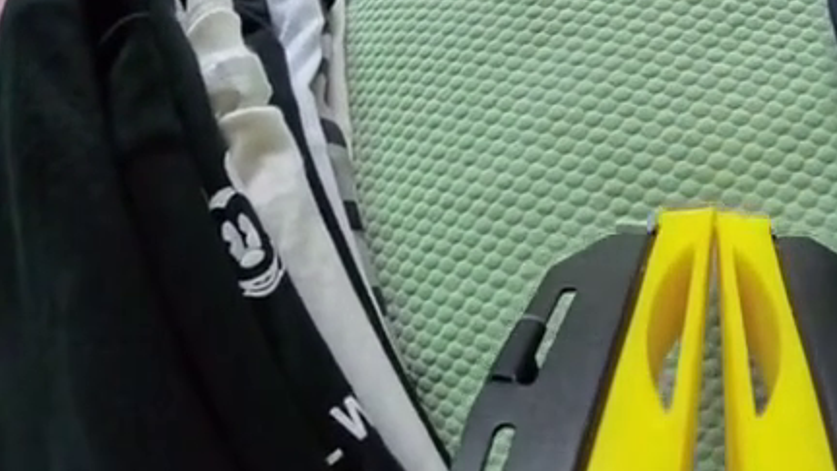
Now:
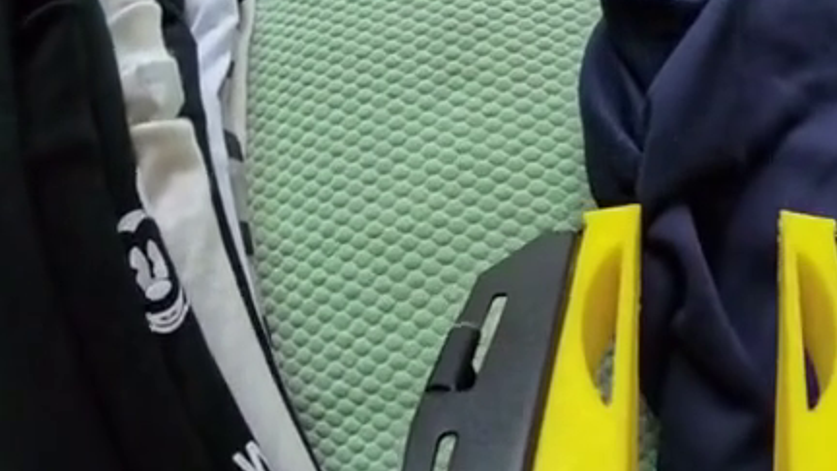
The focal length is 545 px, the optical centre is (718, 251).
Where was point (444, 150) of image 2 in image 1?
[536, 104]
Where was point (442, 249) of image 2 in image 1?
[543, 200]
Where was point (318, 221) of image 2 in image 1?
[424, 192]
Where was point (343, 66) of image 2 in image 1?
[432, 46]
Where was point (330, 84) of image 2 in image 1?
[422, 64]
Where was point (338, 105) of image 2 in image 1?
[431, 82]
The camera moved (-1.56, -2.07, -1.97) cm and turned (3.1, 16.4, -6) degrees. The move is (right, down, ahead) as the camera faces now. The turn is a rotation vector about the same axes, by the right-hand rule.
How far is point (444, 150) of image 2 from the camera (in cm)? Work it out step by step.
Same point in image 1: (536, 104)
Lens distortion: too large to triangulate
Estimated depth ≈ 22.7 cm
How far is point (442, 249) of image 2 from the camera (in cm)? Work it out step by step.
Same point in image 1: (543, 200)
Lens distortion: too large to triangulate
Estimated depth ≈ 21.9 cm
